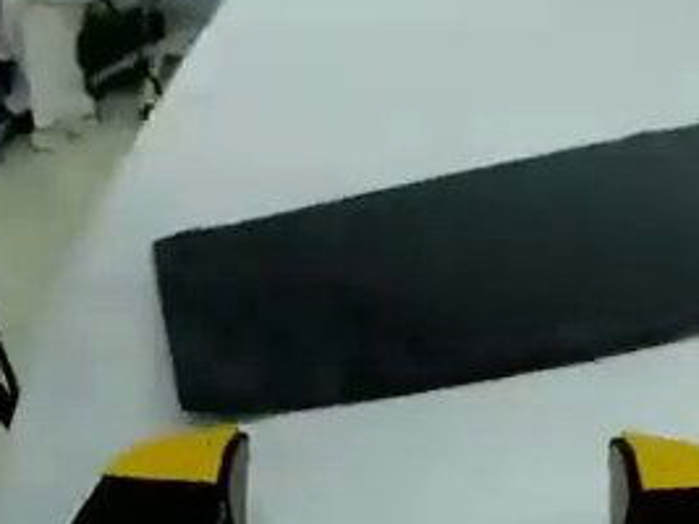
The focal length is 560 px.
Check: the spot at pixel (210, 265) nearer than 50 centimetres to camera? True or false? true
Which has more distance from the camera: the spot at pixel (111, 441) or the spot at pixel (69, 32)? spot at pixel (69, 32)
Measure how much further back the spot at pixel (514, 255) is relative to the spot at pixel (661, 470). In cm, please. No need to be exact. 12
Give me the range from the camera to the spot at pixel (43, 271). In cm, please. No need to be exact. 130
Say how far the spot at pixel (111, 441) is from the spot at pixel (43, 271). In cm, please. No need to be exact. 136
Checking: how far is the spot at pixel (551, 383) from my camera right now in cm? No need to be exact. 16
